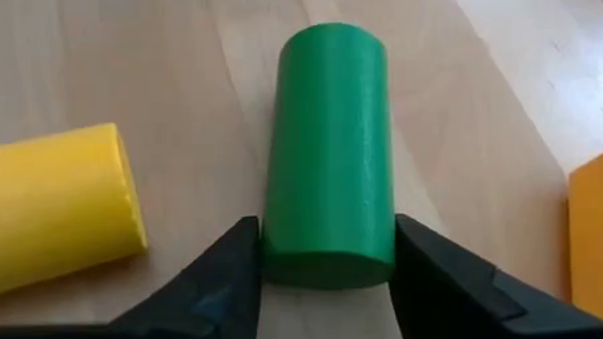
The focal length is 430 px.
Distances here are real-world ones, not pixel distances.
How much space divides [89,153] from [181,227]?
0.111 feet

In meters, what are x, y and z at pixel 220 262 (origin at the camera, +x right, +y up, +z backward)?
(-0.015, -0.017, -0.078)

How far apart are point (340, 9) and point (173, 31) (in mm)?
60

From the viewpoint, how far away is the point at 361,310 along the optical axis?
11.0 cm

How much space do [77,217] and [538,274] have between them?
12.0 cm

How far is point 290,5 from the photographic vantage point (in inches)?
6.07

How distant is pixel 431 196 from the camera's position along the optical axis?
130 mm

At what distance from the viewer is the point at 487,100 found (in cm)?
15.1

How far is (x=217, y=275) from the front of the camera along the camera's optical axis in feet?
0.24

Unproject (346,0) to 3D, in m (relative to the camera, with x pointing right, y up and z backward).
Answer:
(0.016, 0.062, -0.160)

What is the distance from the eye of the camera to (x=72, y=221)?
0.266 ft

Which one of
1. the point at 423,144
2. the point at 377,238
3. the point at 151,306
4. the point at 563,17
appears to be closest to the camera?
the point at 151,306

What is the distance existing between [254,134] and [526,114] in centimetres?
9.4

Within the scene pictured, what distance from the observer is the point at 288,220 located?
0.299 feet

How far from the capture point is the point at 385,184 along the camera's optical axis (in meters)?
0.10

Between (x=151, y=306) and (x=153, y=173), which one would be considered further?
(x=153, y=173)

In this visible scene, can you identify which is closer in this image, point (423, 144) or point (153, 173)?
point (153, 173)

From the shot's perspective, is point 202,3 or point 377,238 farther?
point 202,3

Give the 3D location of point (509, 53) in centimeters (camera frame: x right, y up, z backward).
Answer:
(7.6, 4.3, -16.3)

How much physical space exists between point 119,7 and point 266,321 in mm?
110

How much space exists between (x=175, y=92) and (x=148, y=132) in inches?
0.62

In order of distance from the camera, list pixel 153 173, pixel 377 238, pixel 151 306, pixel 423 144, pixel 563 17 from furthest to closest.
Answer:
pixel 563 17
pixel 423 144
pixel 153 173
pixel 377 238
pixel 151 306

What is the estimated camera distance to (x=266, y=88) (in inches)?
5.35
